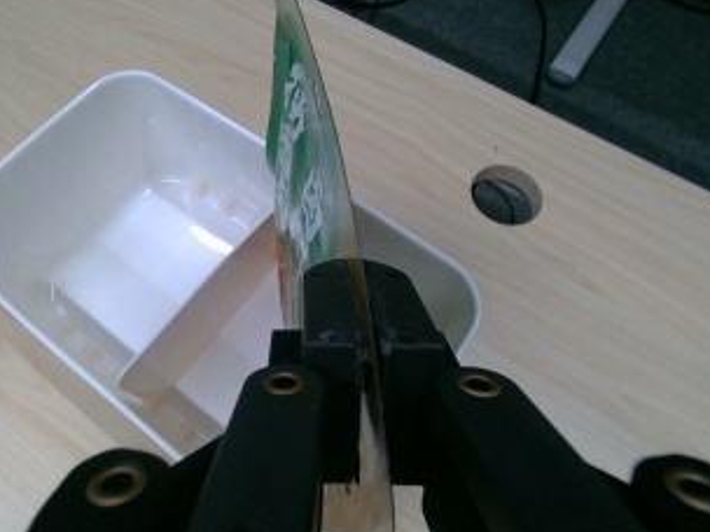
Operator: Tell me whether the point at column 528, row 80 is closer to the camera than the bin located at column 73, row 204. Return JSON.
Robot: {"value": false}
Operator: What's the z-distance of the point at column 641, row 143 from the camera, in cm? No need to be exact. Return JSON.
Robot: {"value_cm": 129}
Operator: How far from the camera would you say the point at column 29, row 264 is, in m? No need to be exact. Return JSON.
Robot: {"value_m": 0.28}
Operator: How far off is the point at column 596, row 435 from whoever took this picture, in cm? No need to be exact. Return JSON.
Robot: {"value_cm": 31}
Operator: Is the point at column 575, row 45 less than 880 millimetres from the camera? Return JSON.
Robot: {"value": false}
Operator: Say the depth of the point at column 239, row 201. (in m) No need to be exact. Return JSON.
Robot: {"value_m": 0.33}
